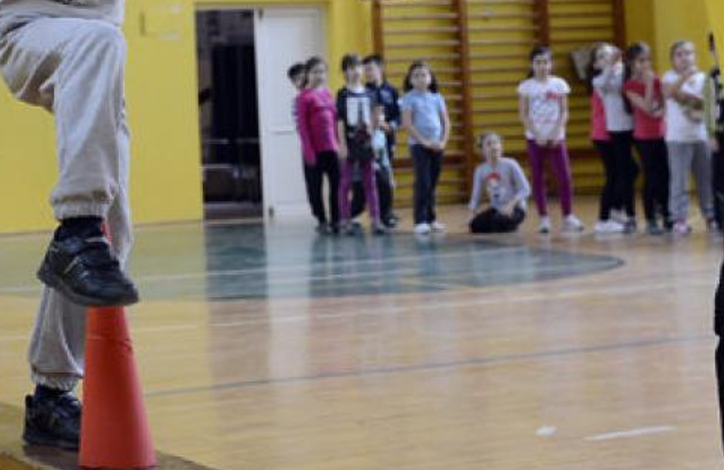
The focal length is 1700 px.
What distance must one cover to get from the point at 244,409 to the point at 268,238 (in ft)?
29.3

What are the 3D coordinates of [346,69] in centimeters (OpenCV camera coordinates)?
(-14, -141, 1446)

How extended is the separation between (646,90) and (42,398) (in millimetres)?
10266

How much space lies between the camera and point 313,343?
7.43 metres

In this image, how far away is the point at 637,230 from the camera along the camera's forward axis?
13.4 meters

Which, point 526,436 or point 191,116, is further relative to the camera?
point 191,116

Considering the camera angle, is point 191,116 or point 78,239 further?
point 191,116

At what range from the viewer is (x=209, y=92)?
19631 mm

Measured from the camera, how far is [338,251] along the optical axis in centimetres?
1265

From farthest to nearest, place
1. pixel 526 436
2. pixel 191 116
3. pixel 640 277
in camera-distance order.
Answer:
pixel 191 116 → pixel 640 277 → pixel 526 436

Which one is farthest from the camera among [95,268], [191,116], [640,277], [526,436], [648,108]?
[191,116]

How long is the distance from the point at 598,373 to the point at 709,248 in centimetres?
547

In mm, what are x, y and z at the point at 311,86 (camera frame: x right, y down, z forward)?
(-423, -1249, 14198)

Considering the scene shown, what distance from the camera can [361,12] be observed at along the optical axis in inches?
709

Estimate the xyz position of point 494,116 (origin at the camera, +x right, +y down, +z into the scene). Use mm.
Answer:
(1444, -1290, 18402)

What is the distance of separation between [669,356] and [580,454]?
1918 mm

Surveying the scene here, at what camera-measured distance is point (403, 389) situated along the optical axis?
597 centimetres

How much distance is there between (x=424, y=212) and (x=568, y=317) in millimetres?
6113

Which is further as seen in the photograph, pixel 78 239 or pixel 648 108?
pixel 648 108

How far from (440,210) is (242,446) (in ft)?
40.9

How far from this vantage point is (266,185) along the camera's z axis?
17843 mm

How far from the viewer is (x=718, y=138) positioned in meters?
11.6

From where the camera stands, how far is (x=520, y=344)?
7.00 m
